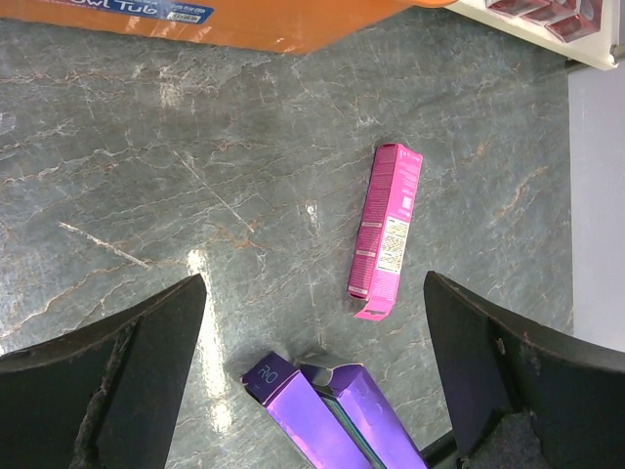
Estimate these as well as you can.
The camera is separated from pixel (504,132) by 547 mm.
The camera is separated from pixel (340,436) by 338 mm.
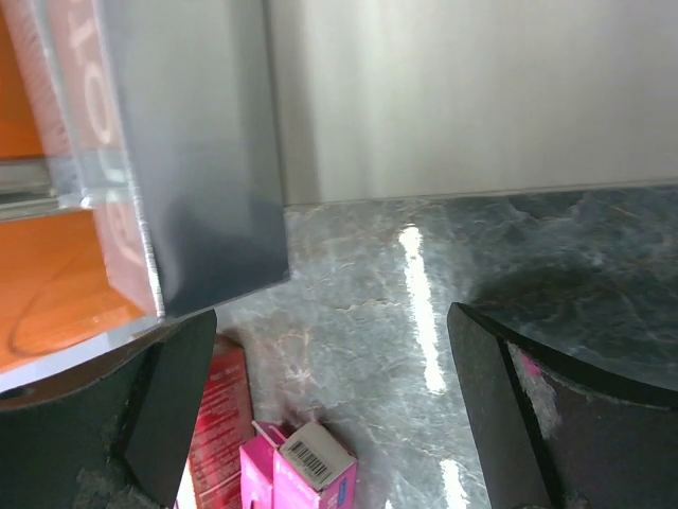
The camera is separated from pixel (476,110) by 66 mm.
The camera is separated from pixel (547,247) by 126 mm.
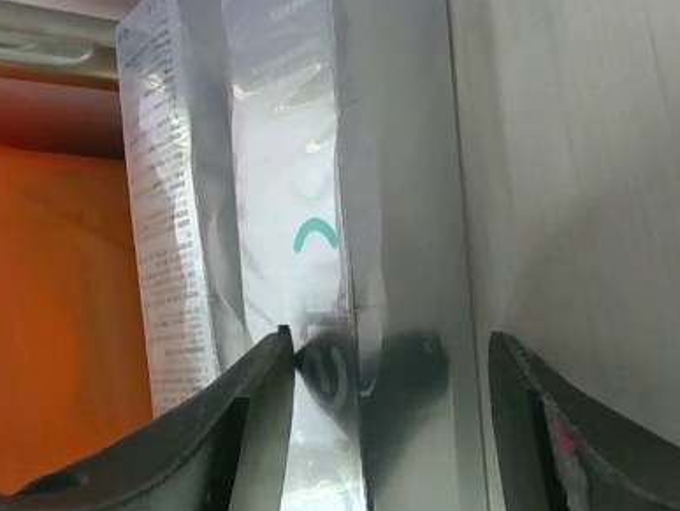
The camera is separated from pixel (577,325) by 138 mm.
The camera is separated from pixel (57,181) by 297 mm.
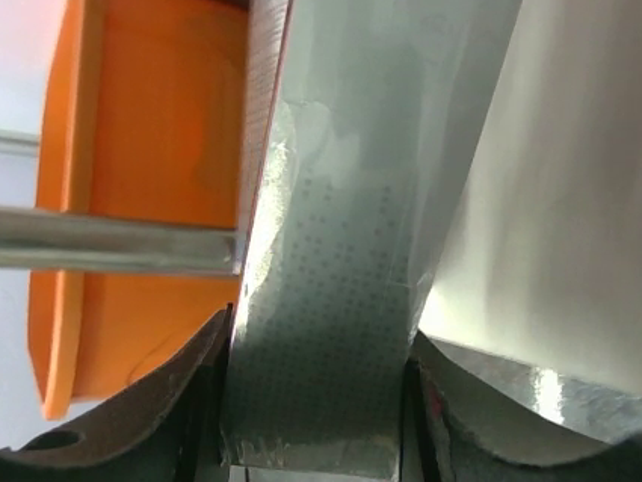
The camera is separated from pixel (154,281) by 302 mm.
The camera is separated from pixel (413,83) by 102 mm.
